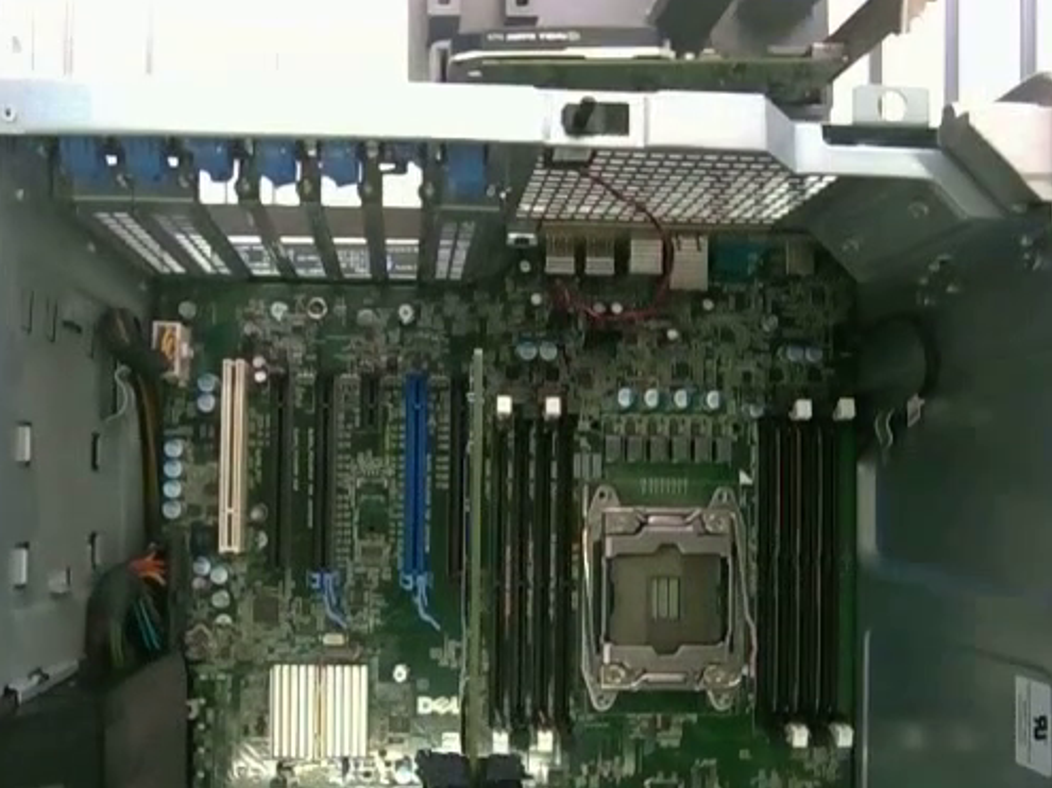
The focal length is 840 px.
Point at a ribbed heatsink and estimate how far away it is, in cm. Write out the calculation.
Location: (321, 714)
Opposite edges: (318, 661), (318, 761)
Span in the image = 761 - 661 = 100 px
True span ~ 4.5 cm
Depth = focal length * true span / span in the image = 840 * 4.5 / 100 = 37.8 cm
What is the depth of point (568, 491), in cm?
38.5
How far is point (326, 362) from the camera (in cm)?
38.5
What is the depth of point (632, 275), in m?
0.366
